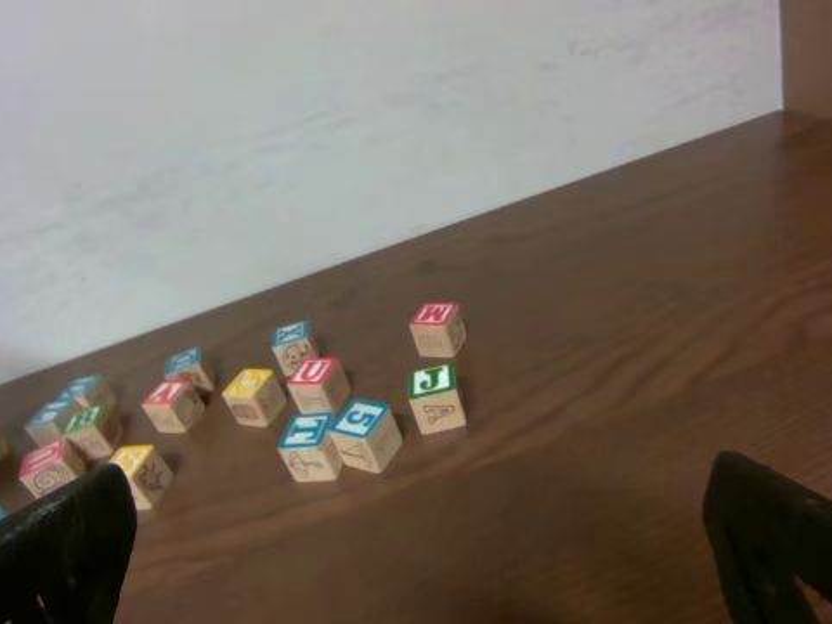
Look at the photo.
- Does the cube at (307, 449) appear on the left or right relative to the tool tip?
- From what I can see, left.
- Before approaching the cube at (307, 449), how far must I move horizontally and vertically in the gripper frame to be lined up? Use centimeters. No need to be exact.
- The in-plane displacement from the gripper axis to the cube at (307, 449) amounts to 6 cm left and 14 cm down.
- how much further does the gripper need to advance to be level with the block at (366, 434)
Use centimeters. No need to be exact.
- 20 cm forward.
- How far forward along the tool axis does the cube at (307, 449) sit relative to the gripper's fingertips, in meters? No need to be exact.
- Roughly 0.20 m.
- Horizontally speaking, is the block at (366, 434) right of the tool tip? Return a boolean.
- false
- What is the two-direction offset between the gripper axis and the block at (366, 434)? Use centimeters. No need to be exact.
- The gripper should go 3 cm left and 13 cm down.
